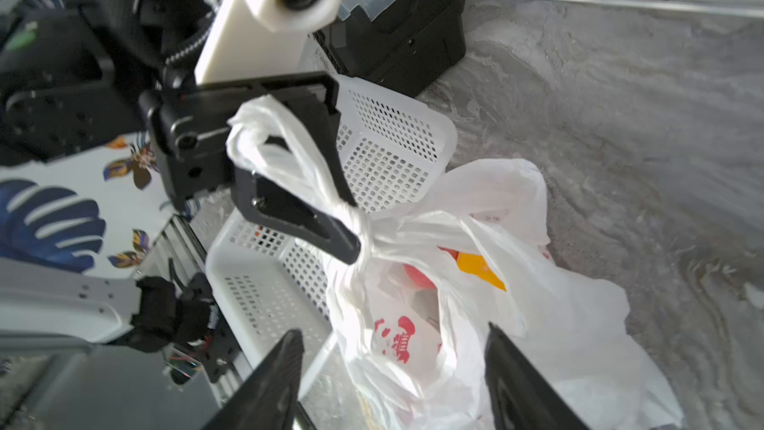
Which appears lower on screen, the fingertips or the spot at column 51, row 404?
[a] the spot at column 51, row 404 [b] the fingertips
a
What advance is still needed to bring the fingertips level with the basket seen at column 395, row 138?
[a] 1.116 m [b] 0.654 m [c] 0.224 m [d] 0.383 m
d
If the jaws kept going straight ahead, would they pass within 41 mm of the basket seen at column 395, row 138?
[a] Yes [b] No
b
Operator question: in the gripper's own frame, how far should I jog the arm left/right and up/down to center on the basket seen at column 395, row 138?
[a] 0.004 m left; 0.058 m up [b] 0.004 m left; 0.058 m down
b
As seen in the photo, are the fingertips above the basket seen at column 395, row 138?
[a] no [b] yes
a
